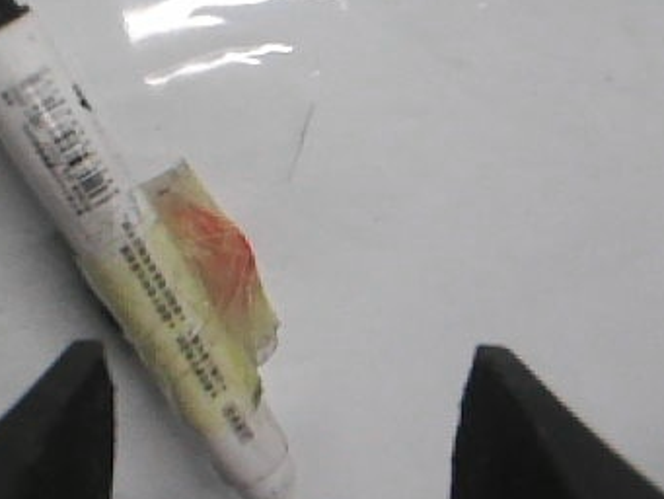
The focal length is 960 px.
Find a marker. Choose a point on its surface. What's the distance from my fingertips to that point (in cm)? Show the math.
Where the fingertips would meet: pixel (286, 411), depth ~ 11.6 cm
Marker: pixel (0, 51), depth ~ 16.0 cm
Forward = object depth - fingertip depth = 16.0 - 11.6 = 4.4 cm
Right of the fingertips ~ -4.8 cm
Down from the fingertips ~ -4.7 cm
Distance = sqrt(forward**2 + right**2 + down**2) = sqrt(4.4**2 + (-4.8)**2 + (-4.7)**2) = 8.0 cm
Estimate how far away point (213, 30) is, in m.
0.19
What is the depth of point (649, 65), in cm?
21.7
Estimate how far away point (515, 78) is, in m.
0.21
